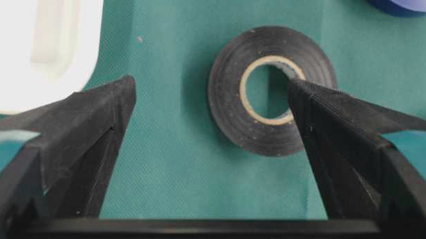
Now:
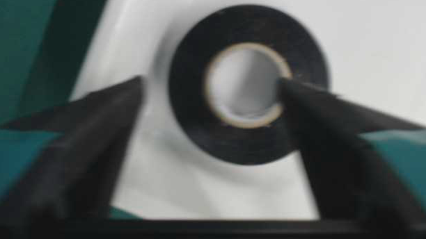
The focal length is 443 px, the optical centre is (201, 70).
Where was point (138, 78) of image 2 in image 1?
moved
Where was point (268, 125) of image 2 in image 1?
moved
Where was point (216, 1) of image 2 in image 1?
out of view
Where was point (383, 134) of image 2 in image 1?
on the gripper
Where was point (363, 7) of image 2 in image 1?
out of view
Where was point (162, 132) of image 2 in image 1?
out of view
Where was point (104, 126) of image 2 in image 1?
on the gripper
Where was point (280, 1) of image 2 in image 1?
out of view
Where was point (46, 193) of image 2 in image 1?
on the gripper
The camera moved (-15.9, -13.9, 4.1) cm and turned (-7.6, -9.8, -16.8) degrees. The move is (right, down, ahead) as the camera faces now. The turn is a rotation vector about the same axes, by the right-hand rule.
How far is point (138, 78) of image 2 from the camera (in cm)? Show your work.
Match in image 1: it moved, so can't triangulate
Depth ≈ 17.2 cm
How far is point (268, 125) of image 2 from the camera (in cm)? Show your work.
Match in image 1: it moved, so can't triangulate
Depth ≈ 18.6 cm
